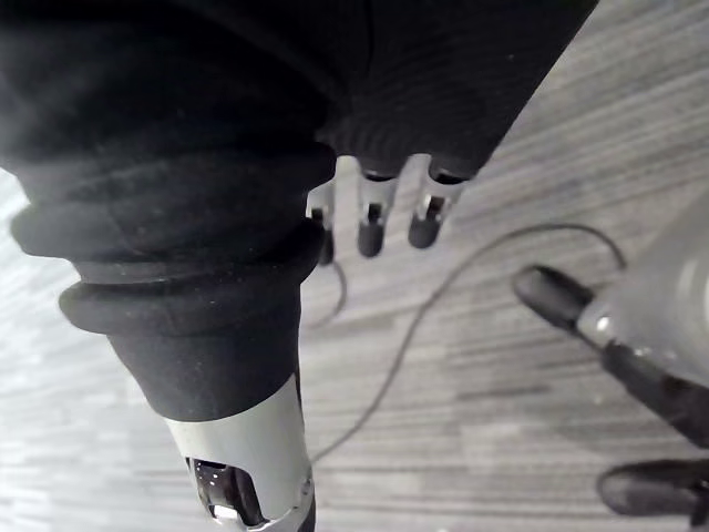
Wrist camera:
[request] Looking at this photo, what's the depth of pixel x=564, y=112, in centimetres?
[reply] 51.1
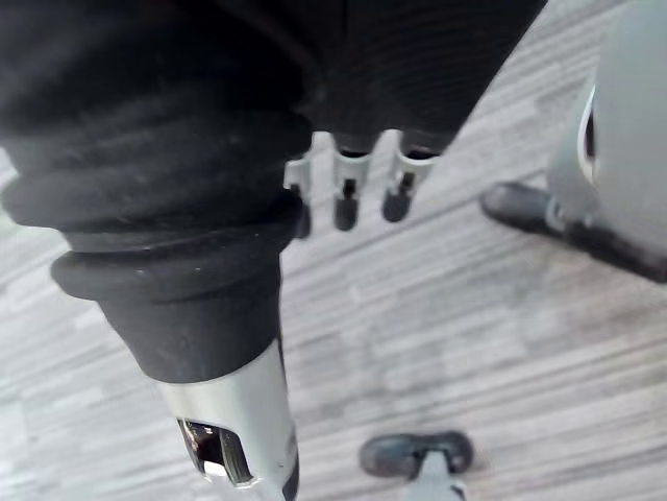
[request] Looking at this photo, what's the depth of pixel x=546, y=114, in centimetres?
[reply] 49.0
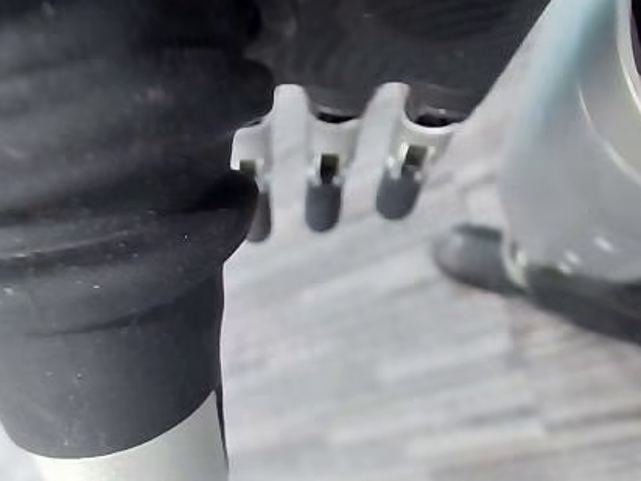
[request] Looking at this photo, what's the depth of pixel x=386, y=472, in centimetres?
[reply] 56.0
